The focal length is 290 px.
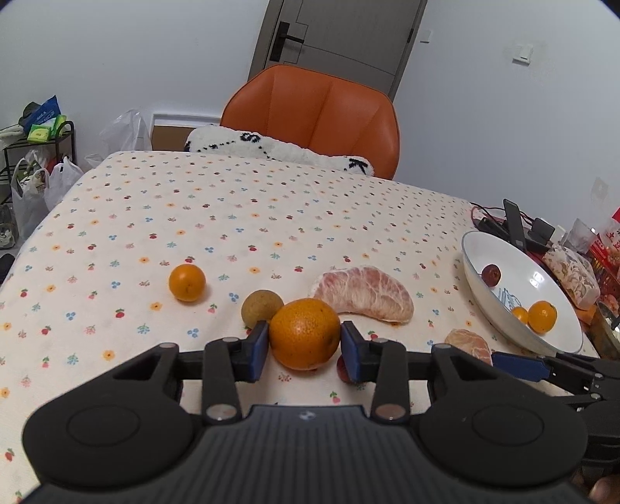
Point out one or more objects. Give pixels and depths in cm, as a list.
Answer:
- small orange (186, 282): 17.5 cm
- large orange (304, 333): 14.3 cm
- plush cushion (279, 149): 67.5 cm
- brown-green round fruit (262, 308): 17.3 cm
- flowered tablecloth (193, 217): 26.4 cm

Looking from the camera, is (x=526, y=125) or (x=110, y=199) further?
(x=526, y=125)

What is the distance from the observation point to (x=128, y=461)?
0.038 metres

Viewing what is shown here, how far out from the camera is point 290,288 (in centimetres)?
22.3

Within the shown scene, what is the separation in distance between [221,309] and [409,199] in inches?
15.28

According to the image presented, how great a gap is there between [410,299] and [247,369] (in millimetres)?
168

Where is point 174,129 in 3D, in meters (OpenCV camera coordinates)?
(-0.715, -0.697, 1.322)

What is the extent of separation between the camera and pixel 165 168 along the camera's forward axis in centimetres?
33.0

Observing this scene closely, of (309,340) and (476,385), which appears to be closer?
(476,385)

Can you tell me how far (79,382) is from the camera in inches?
4.44

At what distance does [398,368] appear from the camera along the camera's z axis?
83 mm

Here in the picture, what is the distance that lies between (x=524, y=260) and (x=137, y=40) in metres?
1.786

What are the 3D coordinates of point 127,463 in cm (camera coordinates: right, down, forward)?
(-3.5, 4.0, 3.7)

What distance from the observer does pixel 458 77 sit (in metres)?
1.073

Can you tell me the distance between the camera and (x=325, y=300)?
207 millimetres

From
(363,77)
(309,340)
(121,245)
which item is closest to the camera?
(309,340)

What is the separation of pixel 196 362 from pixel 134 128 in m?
1.467

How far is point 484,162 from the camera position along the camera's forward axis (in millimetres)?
1019
